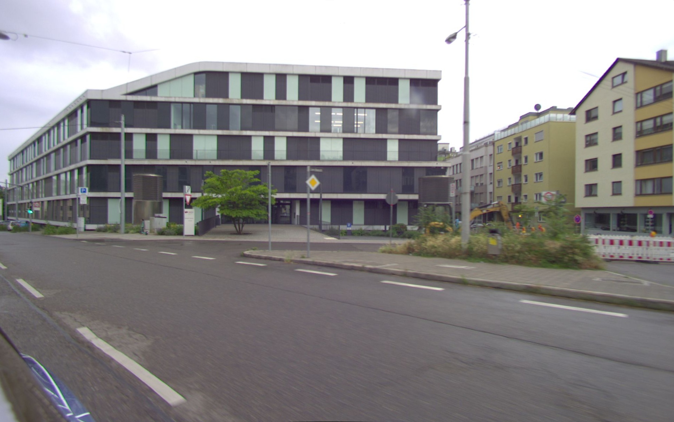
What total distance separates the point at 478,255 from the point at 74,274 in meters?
13.2

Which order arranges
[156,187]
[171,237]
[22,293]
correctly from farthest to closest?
[156,187] → [171,237] → [22,293]

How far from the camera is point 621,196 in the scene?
35300 mm

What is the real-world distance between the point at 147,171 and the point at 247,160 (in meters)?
11.3

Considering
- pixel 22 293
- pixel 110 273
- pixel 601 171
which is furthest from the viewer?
pixel 601 171

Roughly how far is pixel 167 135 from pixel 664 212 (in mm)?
50671

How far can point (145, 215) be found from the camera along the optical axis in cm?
3324

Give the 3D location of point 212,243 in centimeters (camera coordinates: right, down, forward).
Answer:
(-841, 232, 2474)

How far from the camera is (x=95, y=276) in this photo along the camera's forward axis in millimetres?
10045

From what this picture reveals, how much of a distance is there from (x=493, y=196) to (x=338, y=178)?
34224 mm

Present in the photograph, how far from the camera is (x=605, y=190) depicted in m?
37.3

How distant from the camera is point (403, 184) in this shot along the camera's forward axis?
40161 millimetres

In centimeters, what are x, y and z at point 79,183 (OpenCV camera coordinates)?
(-3115, -321, 4326)

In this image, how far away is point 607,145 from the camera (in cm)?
3692

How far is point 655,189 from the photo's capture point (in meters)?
32.2

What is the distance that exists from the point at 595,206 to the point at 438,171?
17301mm

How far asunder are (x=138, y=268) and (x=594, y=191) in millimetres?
45345

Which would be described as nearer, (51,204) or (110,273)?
(110,273)

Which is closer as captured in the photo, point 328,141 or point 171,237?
point 171,237

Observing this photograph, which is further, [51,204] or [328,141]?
[51,204]

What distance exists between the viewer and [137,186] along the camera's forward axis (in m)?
33.3

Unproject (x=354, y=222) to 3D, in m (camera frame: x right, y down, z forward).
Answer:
(2.73, 1.49, 42.15)

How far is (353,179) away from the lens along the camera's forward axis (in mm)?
39977
